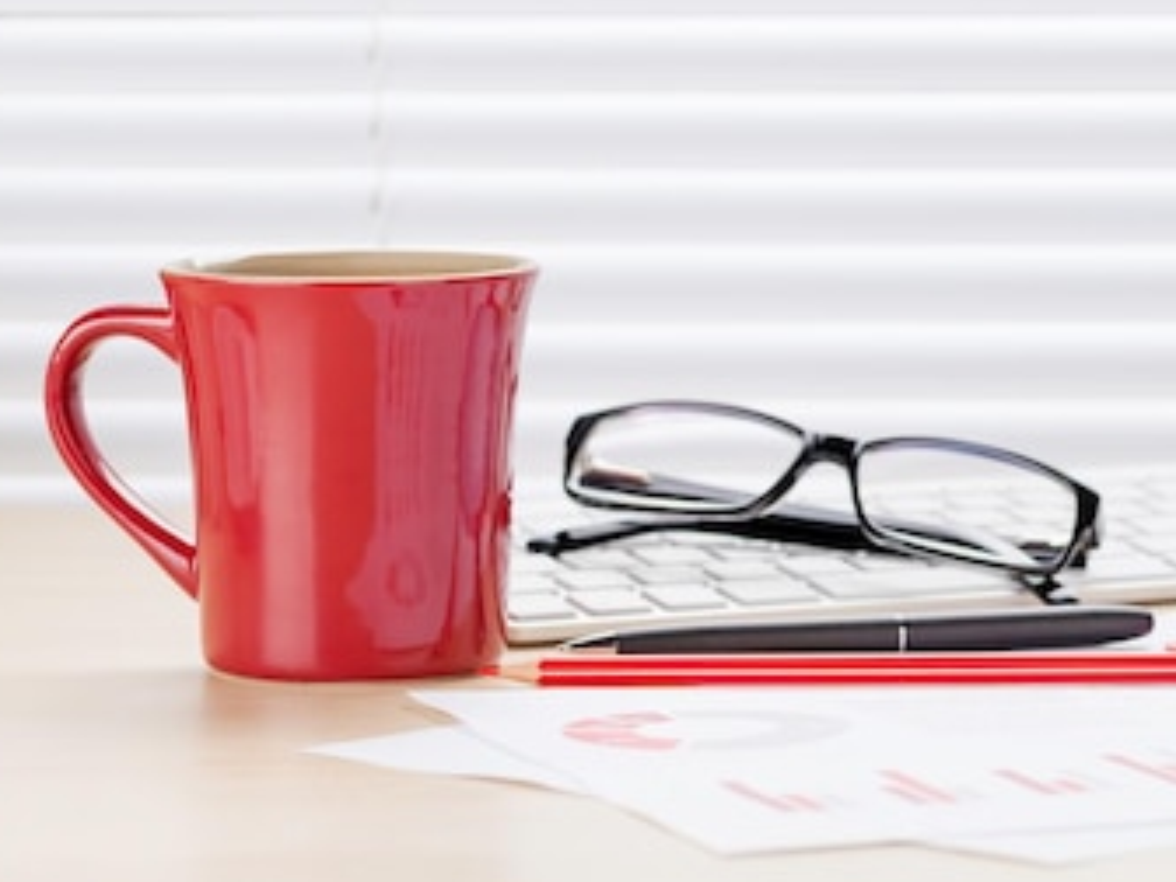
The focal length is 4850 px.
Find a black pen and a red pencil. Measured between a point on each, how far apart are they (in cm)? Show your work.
Black pen: at (887, 635), depth ≈ 111.7 cm
Red pencil: at (890, 666), depth ≈ 110.1 cm
Difference in the image plane ≈ 0.6 cm
Depth difference = 111.7 - 110.1 = 1.6 cm
Straight-line distance = sqrt(difference in the image plane^2 + depth difference^2) = sqrt(0.6^2 + 1.6^2) = 1.7 cm
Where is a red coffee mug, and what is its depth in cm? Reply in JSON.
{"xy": [327, 456], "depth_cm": 110.1}
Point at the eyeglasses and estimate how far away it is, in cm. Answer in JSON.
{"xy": [880, 484], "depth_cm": 141.6}
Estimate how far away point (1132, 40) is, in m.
1.590
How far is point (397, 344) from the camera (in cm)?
110.2
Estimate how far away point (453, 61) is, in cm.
158.0
